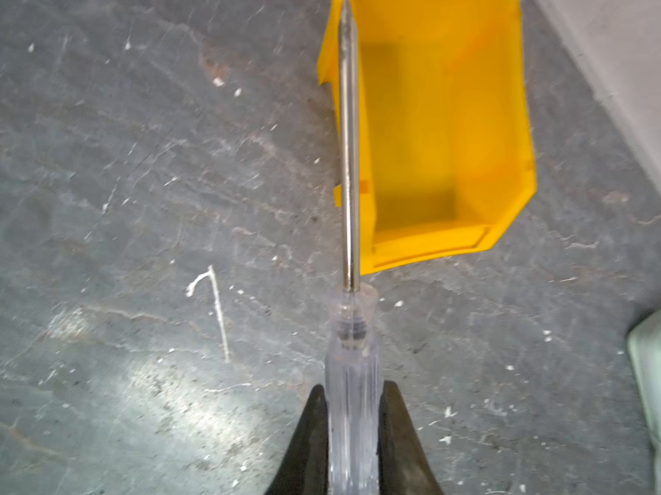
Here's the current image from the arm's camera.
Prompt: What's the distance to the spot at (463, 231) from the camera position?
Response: 205 mm

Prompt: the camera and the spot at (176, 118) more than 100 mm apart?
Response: Yep

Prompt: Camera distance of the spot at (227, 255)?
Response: 223 mm

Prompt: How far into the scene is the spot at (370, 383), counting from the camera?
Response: 85 mm

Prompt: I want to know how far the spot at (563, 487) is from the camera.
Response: 287 mm

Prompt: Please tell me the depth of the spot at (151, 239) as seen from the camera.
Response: 215 mm

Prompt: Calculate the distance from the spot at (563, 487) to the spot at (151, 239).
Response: 445 mm

